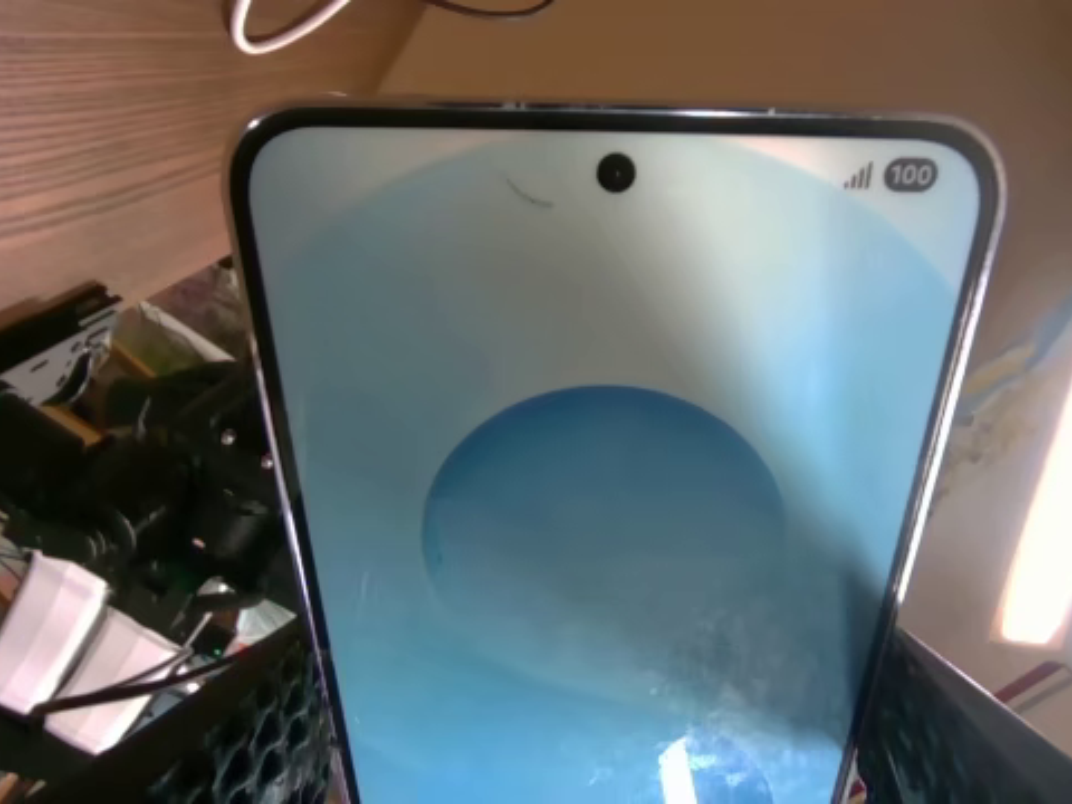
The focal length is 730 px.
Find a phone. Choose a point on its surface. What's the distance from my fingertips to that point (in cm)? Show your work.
Where the fingertips would meet: pixel (590, 660), depth: about 9.5 cm
Phone: pixel (613, 311), depth: about 7.2 cm
Ahead = object depth - fingertip depth = 7.2 - 9.5 = -2.3 cm
Right of the fingertips: about 0.2 cm
Down from the fingertips: about -4.3 cm
Total distance = sqrt(ahead^2 + right^2 + down^2) = sqrt((-2.3)^2 + 0.2^2 + (-4.3)^2) = 4.9 cm
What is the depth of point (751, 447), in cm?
7.8
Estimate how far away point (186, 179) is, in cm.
55.9
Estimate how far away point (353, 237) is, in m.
0.07
